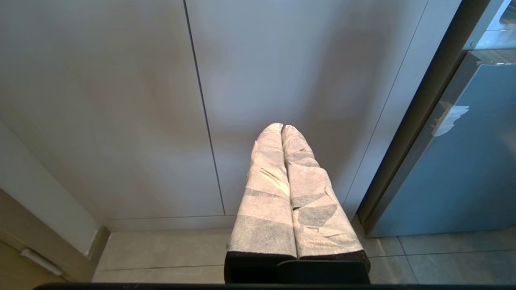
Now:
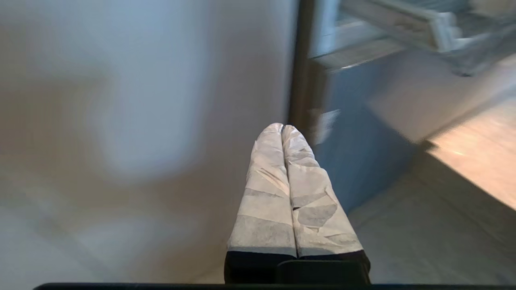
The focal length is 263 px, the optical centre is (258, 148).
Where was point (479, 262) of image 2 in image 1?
out of view
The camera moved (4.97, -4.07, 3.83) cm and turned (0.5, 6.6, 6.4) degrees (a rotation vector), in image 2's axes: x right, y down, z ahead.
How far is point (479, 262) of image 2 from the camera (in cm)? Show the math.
In image 1: out of view, so can't triangulate
Depth ≈ 100.7 cm
